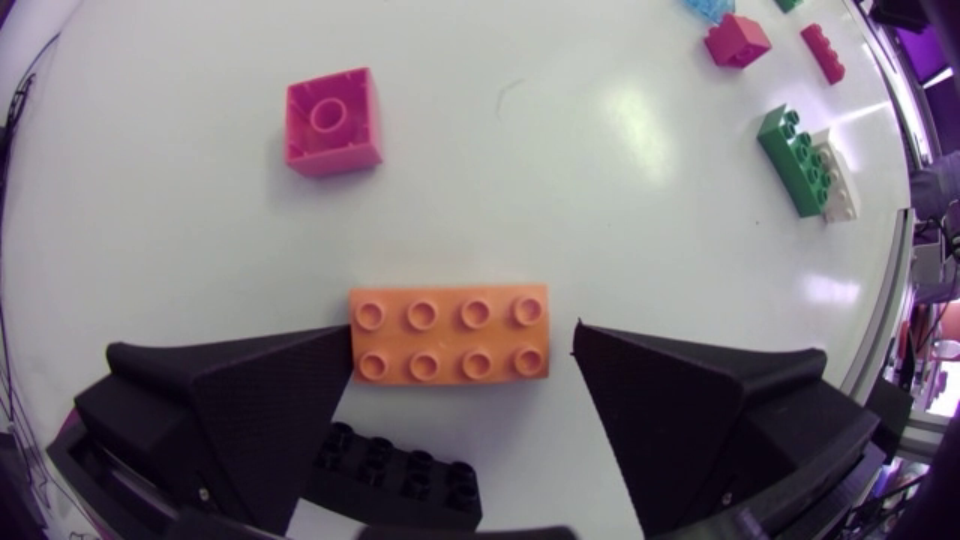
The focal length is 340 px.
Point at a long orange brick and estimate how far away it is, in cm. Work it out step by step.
Pixel: (465, 335)
Opposite edges: (448, 288), (450, 383)
Span in pixels = √((450 − 448)² + (383 − 288)²) = 95 px
Actual span ≈ 3.1 cm
Distance from the camera = focal length × actual span ÷ span in pixels = 340 × 3.1 ÷ 95 = 11.1 cm
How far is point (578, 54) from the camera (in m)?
0.132
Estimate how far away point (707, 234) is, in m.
0.129
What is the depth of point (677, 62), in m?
0.136
